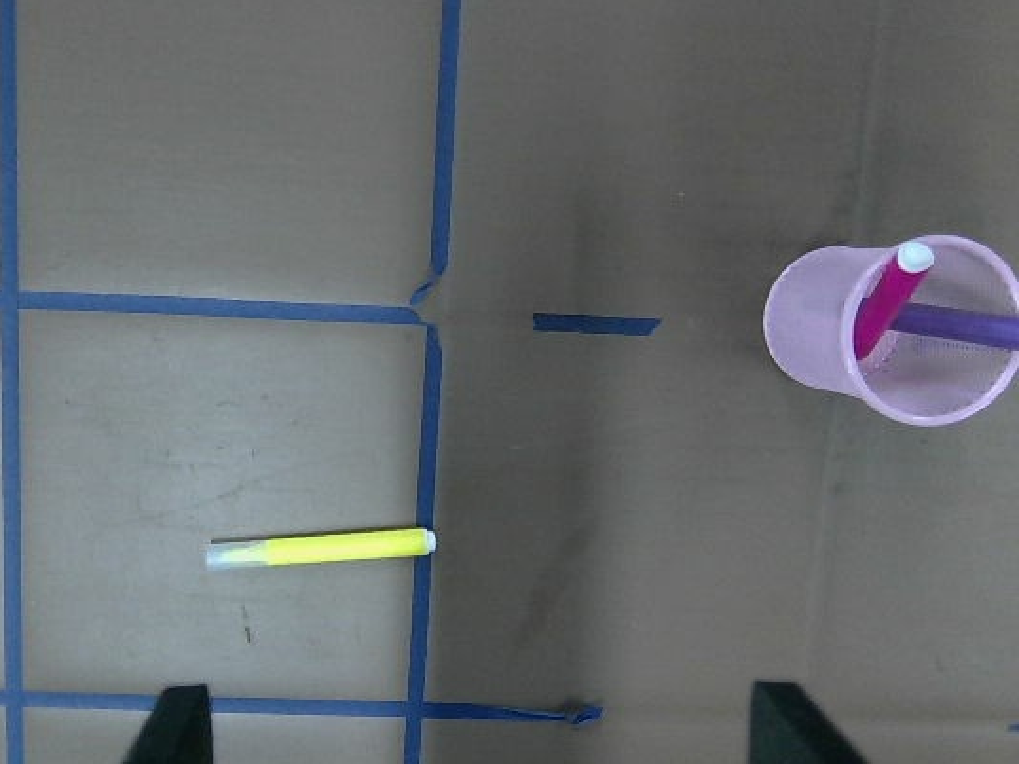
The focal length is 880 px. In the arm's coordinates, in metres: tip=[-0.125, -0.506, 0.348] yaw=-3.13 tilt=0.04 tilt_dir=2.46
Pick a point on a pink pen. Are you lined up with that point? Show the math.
Pink pen: at (885, 302)
Where the gripper would land: (419, 397)
Offset right in the image ≈ 0.218 m
Offset up in the image ≈ 0.057 m
Image right, in the arm's axes = (cos(yaw), sin(yaw)) = (cos(-3.13), sin(-3.13)) = (-1.000, -0.012)
Image up, in the arm's axes = (-sin(yaw), cos(yaw)) = (0.012, -1.000)
Move = offset right · image right + offset up · image up = 0.218 · (-1.000, -0.012) + 0.057 · (0.012, -1.000) = (-0.217, -0.060) m
Target = tip + move = (-0.125, -0.506) + (-0.217, -0.060) = (-0.342, -0.566) m
Distance to move = √((-0.217)² + (-0.060)²) = 0.225 m
Lined up (within 0.02 m)? 0.225 ≥ 0.02, so no
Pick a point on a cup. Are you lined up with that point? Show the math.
Cup: at (822, 345)
Where the gripper would land: (419, 397)
Offset right in the image ≈ 0.200 m
Offset up in the image ≈ 0.035 m
Image right, in the arm's axes = (cos(yaw), sin(yaw)) = (cos(-3.13), sin(-3.13)) = (-1.000, -0.012)
Image up, in the arm's axes = (-sin(yaw), cos(yaw)) = (0.012, -1.000)
Move = offset right · image right + offset up · image up = 0.200 · (-1.000, -0.012) + 0.035 · (0.012, -1.000) = (-0.200, -0.037) m
Target = tip + move = (-0.125, -0.506) + (-0.200, -0.037) = (-0.325, -0.543) m
Distance to move = √((-0.200)² + (-0.037)²) = 0.203 m
Lined up (within 0.02 m)? 0.203 ≥ 0.02, so no
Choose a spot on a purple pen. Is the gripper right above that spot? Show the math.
Purple pen: at (961, 321)
Where the gripper would land: (419, 397)
Offset right in the image ≈ 0.259 m
Offset up in the image ≈ 0.048 m
Image right, in the arm's axes = (cos(yaw), sin(yaw)) = (cos(-3.13), sin(-3.13)) = (-1.000, -0.012)
Image up, in the arm's axes = (-sin(yaw), cos(yaw)) = (0.012, -1.000)
Move = offset right · image right + offset up · image up = 0.259 · (-1.000, -0.012) + 0.048 · (0.012, -1.000) = (-0.258, -0.051) m
Target = tip + move = (-0.125, -0.506) + (-0.258, -0.051) = (-0.383, -0.557) m
Distance to move = √((-0.258)² + (-0.051)²) = 0.263 m
Lined up (within 0.02 m)? 0.263 ≥ 0.02, so no
